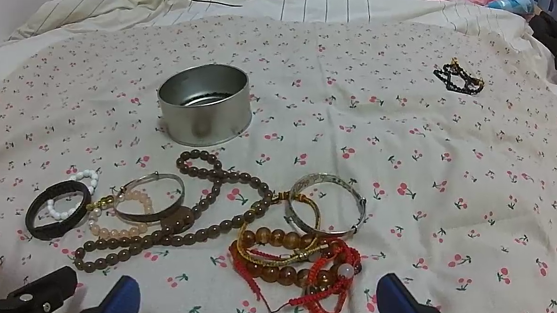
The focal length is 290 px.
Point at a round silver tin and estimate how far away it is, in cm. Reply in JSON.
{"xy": [204, 112], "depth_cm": 26.1}
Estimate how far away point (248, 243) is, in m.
0.21
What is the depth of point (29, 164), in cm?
28.6
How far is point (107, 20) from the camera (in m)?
0.64
